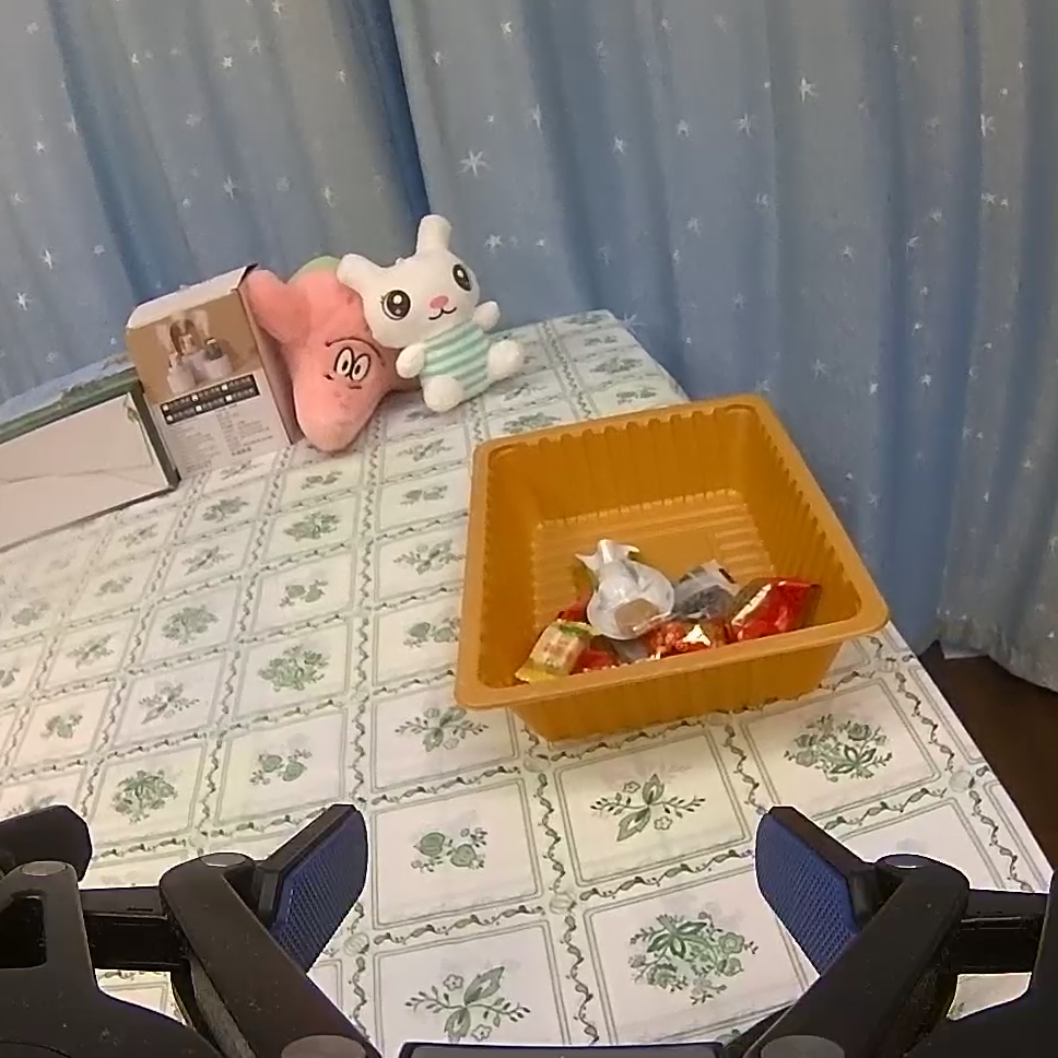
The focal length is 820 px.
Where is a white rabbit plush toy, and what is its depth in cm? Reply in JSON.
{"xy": [427, 315], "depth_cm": 76.1}
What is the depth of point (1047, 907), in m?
0.075
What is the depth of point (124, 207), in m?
0.967
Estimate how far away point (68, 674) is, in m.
0.596
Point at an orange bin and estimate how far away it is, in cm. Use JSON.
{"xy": [694, 482], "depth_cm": 61.0}
